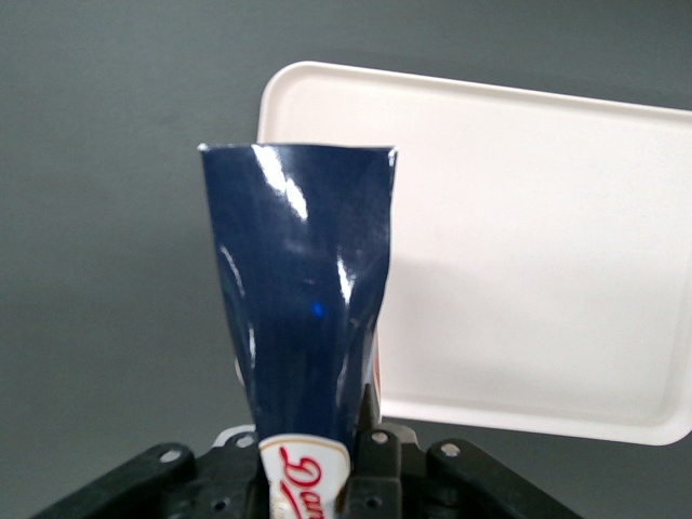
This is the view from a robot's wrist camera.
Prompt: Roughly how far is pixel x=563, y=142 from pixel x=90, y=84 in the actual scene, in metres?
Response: approximately 0.354 m

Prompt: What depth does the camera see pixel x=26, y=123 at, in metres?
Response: approximately 0.303 m

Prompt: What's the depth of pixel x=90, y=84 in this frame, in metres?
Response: approximately 0.304 m

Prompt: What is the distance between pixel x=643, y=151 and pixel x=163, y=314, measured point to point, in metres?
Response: approximately 0.387 m

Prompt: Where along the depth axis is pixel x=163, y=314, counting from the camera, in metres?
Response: approximately 0.321 m

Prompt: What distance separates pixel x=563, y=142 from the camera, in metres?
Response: approximately 0.315 m

